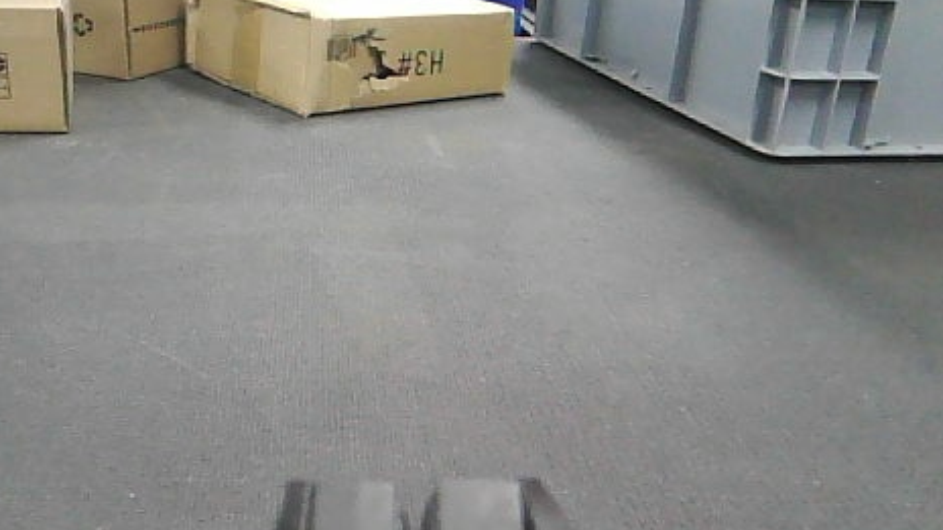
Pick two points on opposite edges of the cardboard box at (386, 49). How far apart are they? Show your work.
Actual span ≈ 33.8 cm
Edges: (188, 47), (511, 51)
Span in pixels = √((511 − 188)² + (51 − 47)²) = 323 px
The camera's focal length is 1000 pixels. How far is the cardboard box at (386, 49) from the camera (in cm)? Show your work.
Depth = focal length × actual span ÷ span in pixels = 1000 × 33.8 ÷ 323 = 104.6 cm
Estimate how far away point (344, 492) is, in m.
0.111
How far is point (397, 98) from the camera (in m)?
0.974
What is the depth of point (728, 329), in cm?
54.4
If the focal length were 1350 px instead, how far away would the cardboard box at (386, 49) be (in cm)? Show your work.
Depth = focal length × actual span ÷ span in pixels = 1350 × 33.8 ÷ 323 = 141.3 cm
